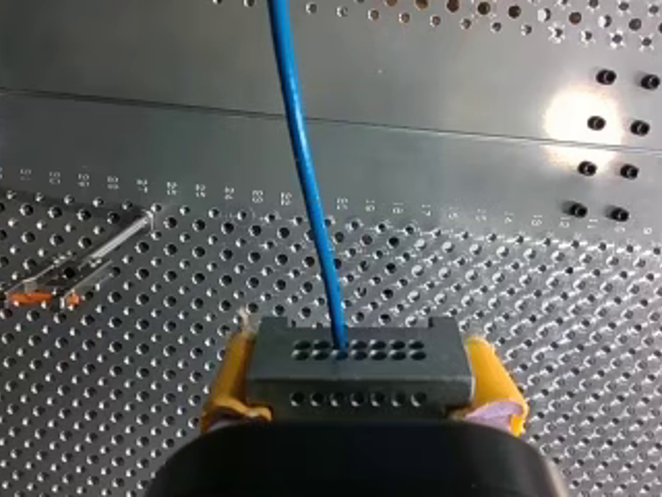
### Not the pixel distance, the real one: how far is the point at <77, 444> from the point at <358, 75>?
Approx. 35.8 centimeters

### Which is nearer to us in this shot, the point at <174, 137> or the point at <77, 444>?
The point at <174, 137>

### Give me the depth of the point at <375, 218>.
Approx. 44.4 centimeters

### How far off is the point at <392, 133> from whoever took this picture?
Approx. 42.7 centimeters

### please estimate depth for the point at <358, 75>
Approx. 41.7 centimeters

